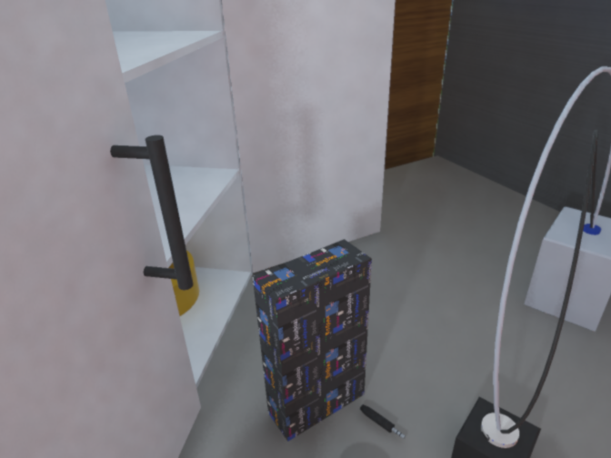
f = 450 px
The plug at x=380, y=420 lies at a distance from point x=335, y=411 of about 4.6 centimeters.
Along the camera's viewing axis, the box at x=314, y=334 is 37.9 centimeters out.
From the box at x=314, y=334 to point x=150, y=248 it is 15.1 centimeters.
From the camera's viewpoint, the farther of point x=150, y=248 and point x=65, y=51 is point x=150, y=248.
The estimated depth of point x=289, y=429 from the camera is 41.9 centimeters.
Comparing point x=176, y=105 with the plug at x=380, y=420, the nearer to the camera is the plug at x=380, y=420.
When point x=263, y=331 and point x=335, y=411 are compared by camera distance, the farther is point x=335, y=411.
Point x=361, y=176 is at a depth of 66.7 centimeters.
